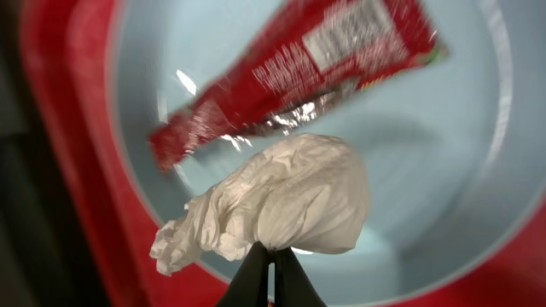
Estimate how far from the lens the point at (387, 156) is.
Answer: About 12.2 centimetres.
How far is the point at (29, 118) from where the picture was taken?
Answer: About 19.3 centimetres.
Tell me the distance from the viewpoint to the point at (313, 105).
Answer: About 12.2 centimetres.
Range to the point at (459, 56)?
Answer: About 10.6 centimetres.
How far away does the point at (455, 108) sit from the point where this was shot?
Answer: About 11.0 centimetres.
